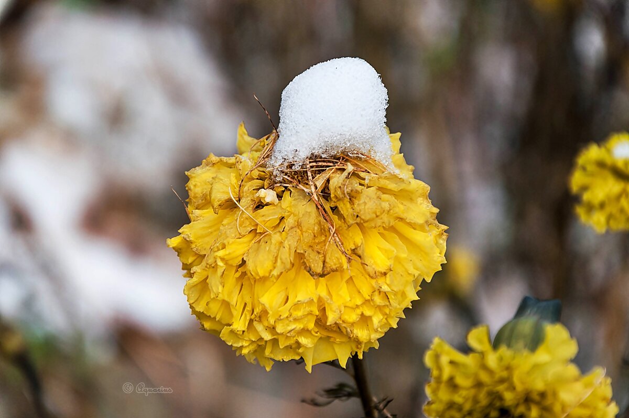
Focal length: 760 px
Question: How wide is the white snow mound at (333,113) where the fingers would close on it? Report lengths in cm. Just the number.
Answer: 3.2

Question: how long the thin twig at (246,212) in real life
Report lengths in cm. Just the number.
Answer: 1.5

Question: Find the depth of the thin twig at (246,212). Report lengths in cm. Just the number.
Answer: 18.3

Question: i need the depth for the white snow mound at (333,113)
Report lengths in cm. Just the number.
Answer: 19.0

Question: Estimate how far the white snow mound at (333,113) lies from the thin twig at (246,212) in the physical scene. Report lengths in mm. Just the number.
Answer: 33

